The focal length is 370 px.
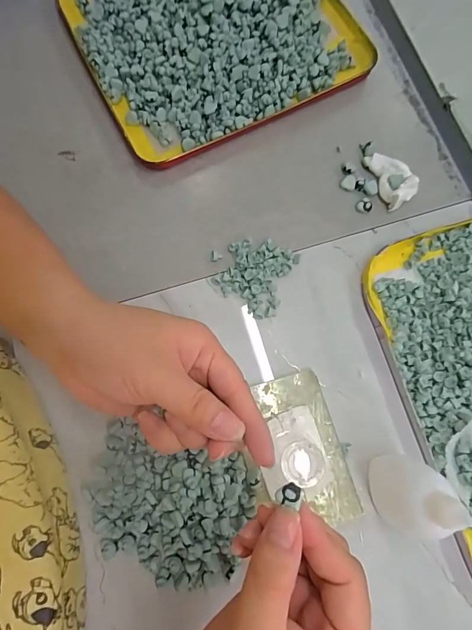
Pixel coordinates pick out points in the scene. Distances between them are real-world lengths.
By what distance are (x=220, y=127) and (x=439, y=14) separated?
59.7cm

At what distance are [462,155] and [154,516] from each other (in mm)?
719

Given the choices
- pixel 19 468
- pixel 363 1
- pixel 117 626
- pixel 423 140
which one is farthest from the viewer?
pixel 363 1

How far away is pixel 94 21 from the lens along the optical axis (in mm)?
361

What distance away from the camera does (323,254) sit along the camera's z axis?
12.39 inches

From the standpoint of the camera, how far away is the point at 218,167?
337 millimetres

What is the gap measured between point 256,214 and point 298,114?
111 millimetres

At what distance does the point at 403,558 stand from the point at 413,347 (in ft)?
0.479

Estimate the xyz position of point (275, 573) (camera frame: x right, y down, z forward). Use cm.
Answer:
(1.7, 10.9, 15.9)

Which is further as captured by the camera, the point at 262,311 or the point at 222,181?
the point at 222,181

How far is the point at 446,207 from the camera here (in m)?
0.328

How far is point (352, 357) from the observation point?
0.972 feet

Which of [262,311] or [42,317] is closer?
[42,317]

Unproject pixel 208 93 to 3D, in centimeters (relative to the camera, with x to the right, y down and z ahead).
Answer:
(-2.5, -19.8, 33.4)

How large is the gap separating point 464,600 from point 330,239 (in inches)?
10.67

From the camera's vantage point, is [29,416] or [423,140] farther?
[423,140]

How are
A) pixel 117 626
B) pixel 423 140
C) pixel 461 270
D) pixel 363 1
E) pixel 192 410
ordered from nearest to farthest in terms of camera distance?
pixel 192 410 → pixel 117 626 → pixel 461 270 → pixel 423 140 → pixel 363 1

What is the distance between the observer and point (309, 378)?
287mm

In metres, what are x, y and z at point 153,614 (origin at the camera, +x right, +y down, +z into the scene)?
(-0.056, 0.201, 0.250)

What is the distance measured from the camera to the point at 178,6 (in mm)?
360

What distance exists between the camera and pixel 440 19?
25.91 inches

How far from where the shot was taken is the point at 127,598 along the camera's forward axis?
0.252 meters

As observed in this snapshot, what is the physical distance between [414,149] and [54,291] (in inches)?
12.56
